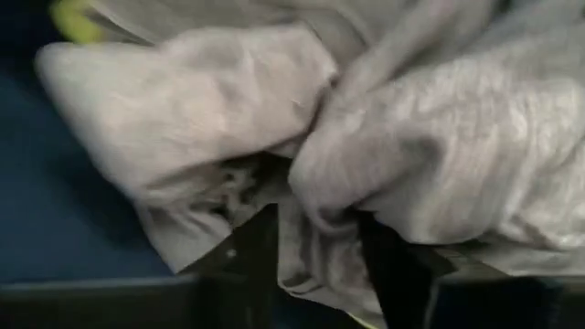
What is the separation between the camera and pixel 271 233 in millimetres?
84

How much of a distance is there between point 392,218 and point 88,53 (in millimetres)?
107

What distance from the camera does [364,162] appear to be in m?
0.078

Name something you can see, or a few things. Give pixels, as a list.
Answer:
- yellow garment (74, 18)

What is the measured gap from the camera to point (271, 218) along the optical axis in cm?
9.0

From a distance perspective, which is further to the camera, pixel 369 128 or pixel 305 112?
pixel 305 112

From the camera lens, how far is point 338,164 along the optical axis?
0.082 meters

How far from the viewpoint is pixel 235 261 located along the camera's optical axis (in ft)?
0.210

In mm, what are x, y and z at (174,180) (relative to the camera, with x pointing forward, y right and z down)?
(103, -43, 5)

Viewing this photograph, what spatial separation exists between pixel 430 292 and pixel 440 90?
0.048 meters

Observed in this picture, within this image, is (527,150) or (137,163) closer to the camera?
(527,150)

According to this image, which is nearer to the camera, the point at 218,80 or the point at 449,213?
the point at 449,213

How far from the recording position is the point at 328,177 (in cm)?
8.4

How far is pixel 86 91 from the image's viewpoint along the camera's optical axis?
0.090 meters

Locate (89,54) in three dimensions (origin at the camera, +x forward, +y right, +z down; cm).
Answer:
(9.5, -6.7, -3.6)

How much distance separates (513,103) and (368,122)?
1.34 inches

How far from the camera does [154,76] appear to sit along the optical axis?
95 mm

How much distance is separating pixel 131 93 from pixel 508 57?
110 millimetres
